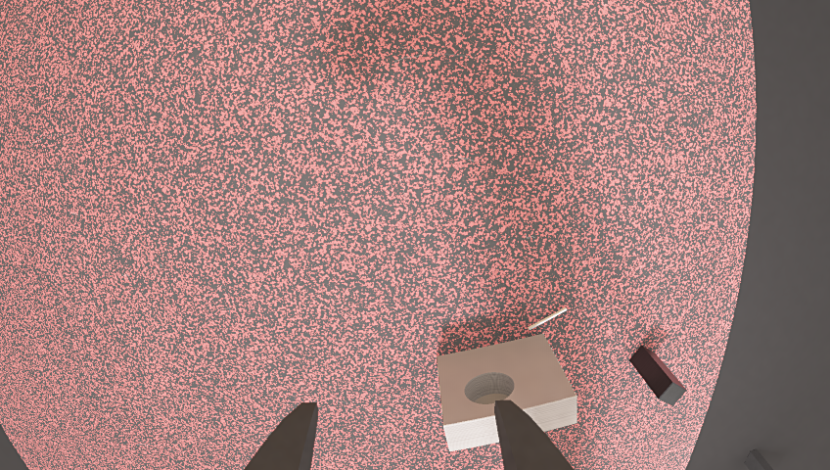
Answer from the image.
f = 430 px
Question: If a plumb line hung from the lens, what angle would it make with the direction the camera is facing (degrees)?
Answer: 18

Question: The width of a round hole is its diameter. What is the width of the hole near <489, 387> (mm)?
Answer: 41

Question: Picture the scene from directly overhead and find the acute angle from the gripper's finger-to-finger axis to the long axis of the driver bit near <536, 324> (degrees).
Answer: 29

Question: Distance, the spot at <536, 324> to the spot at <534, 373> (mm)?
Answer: 57

